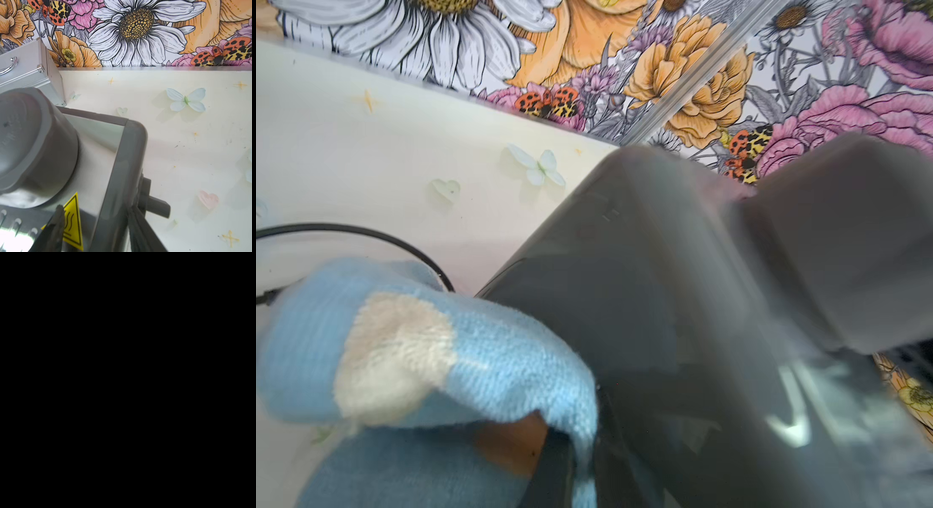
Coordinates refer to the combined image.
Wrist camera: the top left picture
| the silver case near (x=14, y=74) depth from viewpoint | 35.0 cm |
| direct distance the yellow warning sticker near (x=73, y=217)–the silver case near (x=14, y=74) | 43.1 cm |
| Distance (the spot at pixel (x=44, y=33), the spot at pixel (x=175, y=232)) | 70.5 cm |
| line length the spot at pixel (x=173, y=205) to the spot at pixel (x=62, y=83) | 52.0 cm |
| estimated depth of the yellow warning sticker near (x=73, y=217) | 8.7 cm |
